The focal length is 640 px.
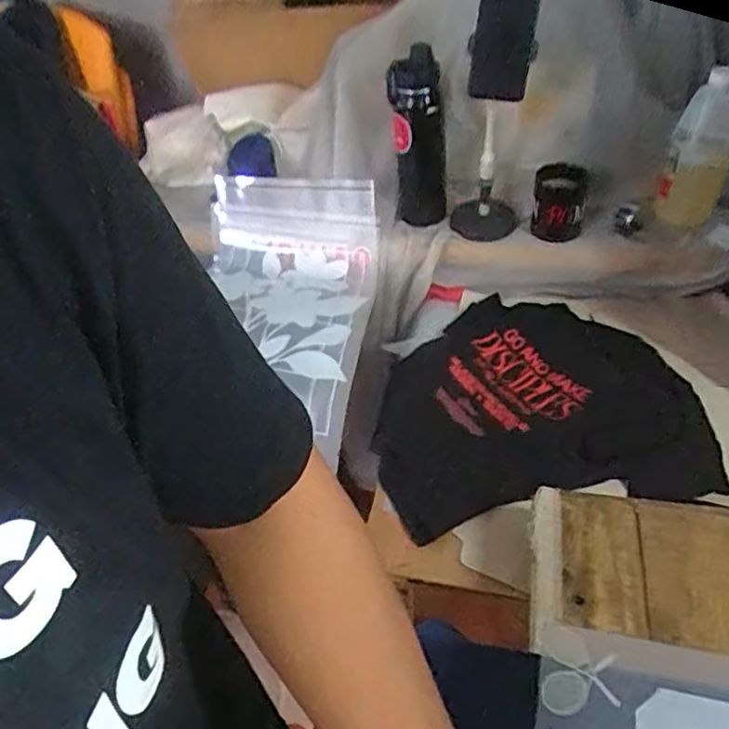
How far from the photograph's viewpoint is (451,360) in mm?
970

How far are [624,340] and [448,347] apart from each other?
10.95 inches

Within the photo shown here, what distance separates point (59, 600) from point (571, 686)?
1.154 feet

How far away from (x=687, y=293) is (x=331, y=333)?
0.577m

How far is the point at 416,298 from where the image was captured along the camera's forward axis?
1.087 metres

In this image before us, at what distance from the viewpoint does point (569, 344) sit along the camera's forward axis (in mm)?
1076

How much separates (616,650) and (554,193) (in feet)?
2.527

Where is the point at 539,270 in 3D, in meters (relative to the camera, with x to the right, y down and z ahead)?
(0.299, -0.161, 1.101)

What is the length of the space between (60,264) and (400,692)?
0.874ft

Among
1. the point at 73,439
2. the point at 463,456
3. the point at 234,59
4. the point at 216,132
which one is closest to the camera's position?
the point at 73,439

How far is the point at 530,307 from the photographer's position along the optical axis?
112.7 centimetres

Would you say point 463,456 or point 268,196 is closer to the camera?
point 463,456

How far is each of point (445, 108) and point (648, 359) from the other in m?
0.509

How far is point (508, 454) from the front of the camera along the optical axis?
34.83 inches

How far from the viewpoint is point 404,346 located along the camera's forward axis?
108.3 cm

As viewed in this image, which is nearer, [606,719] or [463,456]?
[606,719]

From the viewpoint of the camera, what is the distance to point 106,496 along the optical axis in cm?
22.4

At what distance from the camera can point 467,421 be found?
0.933 meters

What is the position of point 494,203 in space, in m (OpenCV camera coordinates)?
(0.218, -0.271, 1.083)

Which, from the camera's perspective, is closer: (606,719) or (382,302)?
(606,719)

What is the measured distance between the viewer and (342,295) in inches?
41.63

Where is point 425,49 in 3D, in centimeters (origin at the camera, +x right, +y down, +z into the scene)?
(9.3, -48.1, 98.6)

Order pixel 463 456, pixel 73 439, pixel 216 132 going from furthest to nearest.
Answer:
1. pixel 216 132
2. pixel 463 456
3. pixel 73 439
